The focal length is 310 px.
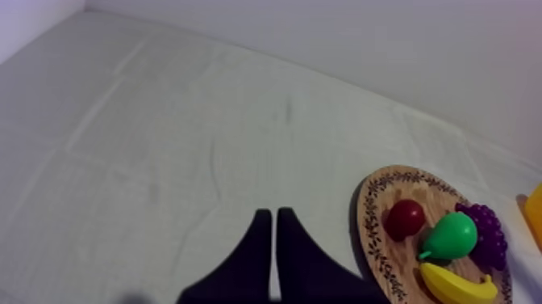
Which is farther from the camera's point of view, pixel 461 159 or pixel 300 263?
pixel 461 159

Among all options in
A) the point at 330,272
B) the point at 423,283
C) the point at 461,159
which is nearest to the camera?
the point at 330,272

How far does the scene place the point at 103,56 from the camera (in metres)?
0.499

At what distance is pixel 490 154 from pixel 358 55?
1.484 ft

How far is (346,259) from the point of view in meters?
0.339

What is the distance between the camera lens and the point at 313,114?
54.4 centimetres

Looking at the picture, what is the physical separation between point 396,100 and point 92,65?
666 mm

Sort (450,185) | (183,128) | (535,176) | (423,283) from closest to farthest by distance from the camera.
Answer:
(423,283) → (183,128) → (450,185) → (535,176)

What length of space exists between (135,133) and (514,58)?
843 mm

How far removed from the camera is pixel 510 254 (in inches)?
16.32

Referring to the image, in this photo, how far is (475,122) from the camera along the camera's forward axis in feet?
2.354

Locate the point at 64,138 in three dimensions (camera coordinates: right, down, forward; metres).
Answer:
(-0.275, -0.021, 0.349)

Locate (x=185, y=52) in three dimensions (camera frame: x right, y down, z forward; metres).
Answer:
(-0.169, -0.204, 0.584)

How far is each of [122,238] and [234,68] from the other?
39.8 cm

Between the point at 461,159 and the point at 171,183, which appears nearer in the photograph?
the point at 171,183

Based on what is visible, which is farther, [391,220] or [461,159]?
[461,159]

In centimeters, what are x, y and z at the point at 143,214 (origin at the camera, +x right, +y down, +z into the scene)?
(-13.8, 6.5, 31.3)

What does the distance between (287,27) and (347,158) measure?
0.331m

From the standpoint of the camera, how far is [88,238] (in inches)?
10.70

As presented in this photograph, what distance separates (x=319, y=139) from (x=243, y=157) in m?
0.140

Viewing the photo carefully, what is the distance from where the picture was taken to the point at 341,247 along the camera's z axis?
1.144 ft

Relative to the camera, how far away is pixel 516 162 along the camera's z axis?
2.352 feet

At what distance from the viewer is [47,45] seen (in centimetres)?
47.9
